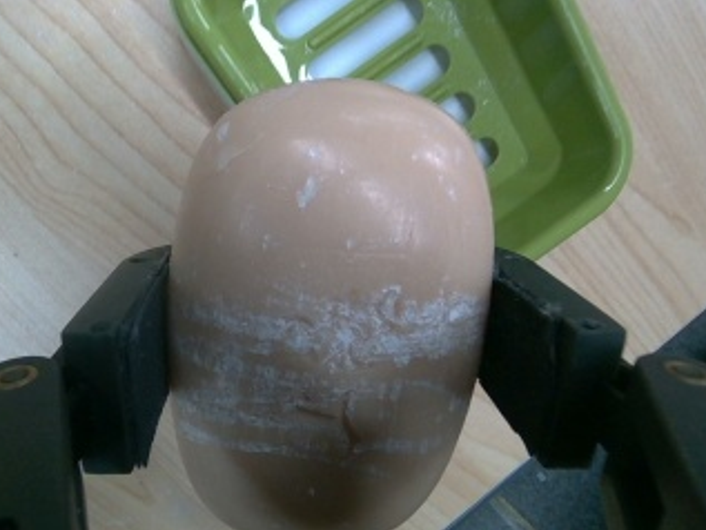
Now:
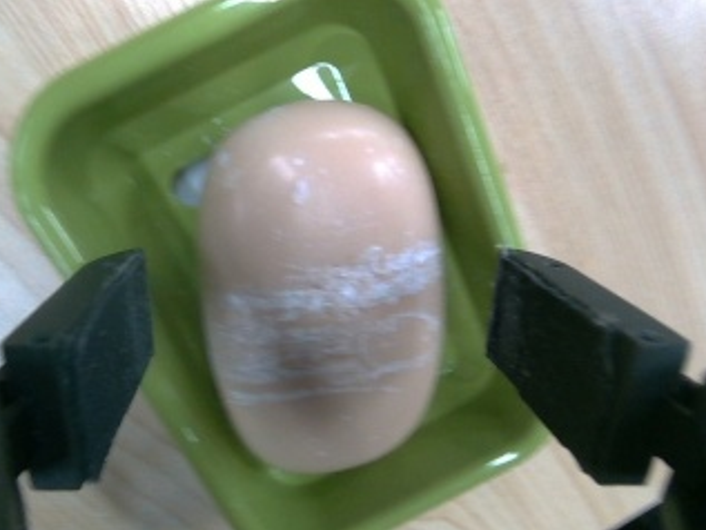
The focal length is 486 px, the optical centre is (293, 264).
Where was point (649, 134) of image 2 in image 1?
out of view
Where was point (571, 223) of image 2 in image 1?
[610, 26]
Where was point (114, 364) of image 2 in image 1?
on the gripper
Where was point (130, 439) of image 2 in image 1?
hidden
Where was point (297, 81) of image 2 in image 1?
out of view
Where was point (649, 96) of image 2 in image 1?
out of view
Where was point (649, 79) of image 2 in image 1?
out of view
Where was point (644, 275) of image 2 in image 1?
[682, 65]
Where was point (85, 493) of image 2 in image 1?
hidden
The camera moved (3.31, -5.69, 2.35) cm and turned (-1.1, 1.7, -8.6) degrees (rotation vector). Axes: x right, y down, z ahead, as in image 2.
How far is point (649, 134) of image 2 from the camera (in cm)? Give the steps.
Match in image 1: out of view, so can't triangulate
Depth by eye ~ 14.1 cm
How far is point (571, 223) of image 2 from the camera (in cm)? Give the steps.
Match in image 1: (610, 26)
Lens distortion: small
With the camera's turn undone = (610, 26) rotated by (1.1, -1.7, 8.6) degrees = (625, 68)
Disparity in y = 68 - 223 = -155 px
Pixels from centre = 68 - 264 = -196 px
Depth = (focal length * move down - pixels from centre * move ahead) / disparity = (486 * (-5.69) - (-196) * 2.35) / (-155) = (-2765.34 - (-460.6)) / (-155) = -2304.74 / (-155) = 14.9 cm
